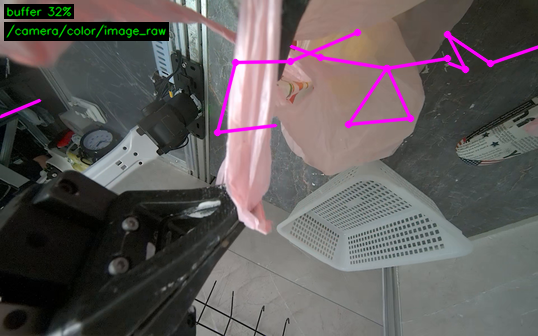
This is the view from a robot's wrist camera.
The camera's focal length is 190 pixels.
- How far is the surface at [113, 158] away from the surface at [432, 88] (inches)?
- Just about 21.0 inches.
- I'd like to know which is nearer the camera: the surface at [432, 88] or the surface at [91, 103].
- The surface at [432, 88], by the look of it.
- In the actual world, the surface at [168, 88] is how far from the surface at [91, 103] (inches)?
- It comes to 15.0 inches.
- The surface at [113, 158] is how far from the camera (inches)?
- 13.1 inches, roughly.
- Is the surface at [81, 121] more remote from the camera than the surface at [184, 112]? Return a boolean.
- true
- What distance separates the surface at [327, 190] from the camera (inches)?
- Around 15.3 inches.
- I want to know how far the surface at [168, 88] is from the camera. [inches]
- It's roughly 17.9 inches from the lens.
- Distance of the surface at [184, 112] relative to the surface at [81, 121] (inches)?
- I get 22.7 inches.
